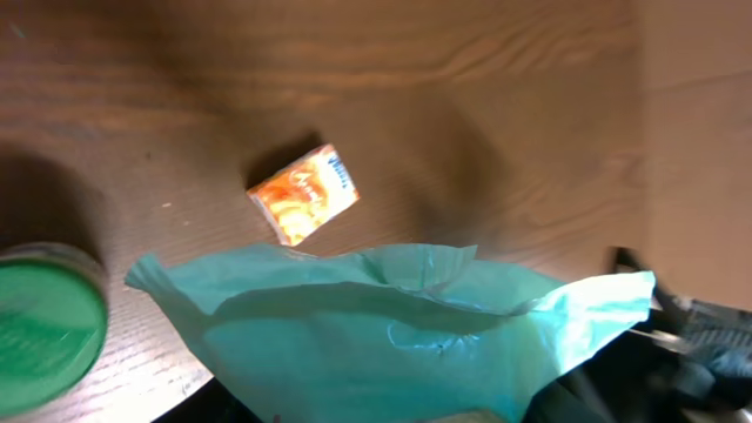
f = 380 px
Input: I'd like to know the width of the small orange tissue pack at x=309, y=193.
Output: about 7.5 cm
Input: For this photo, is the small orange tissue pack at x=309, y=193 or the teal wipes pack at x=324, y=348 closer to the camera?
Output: the teal wipes pack
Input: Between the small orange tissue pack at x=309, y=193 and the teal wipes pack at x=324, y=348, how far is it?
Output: about 24.5 cm
